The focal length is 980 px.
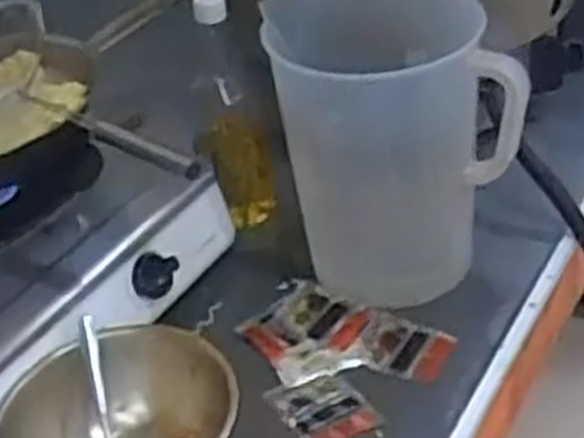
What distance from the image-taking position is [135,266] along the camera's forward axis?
93.4 centimetres

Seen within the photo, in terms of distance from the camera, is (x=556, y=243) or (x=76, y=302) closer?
(x=76, y=302)

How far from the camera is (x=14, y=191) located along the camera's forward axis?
0.97 metres

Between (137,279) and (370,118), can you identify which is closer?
(370,118)

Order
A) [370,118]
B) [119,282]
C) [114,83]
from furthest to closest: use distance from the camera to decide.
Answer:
[114,83], [119,282], [370,118]

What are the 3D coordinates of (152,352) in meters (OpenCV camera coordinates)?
(-0.120, 0.114, 0.854)

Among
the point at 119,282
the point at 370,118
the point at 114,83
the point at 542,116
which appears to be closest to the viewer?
the point at 370,118

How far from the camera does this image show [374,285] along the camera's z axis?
0.94 m

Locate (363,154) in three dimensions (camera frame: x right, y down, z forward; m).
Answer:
(0.063, -0.058, 0.864)

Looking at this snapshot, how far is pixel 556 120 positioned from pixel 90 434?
610 mm

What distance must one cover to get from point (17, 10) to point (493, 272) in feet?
1.92

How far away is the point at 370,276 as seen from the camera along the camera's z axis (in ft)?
3.06

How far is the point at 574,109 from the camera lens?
110.8 centimetres

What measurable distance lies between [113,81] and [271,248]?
0.40 m

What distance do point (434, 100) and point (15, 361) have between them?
16.31 inches

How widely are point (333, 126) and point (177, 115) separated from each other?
36.9 centimetres

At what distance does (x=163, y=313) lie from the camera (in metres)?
0.97

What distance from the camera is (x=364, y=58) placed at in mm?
937

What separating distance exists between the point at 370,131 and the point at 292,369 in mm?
229

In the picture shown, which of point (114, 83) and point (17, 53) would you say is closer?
point (17, 53)

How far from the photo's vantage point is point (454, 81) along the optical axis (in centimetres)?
81.7

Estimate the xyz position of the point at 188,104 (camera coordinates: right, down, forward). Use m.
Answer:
(-0.122, -0.136, 1.156)

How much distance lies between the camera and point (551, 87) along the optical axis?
1.10 metres
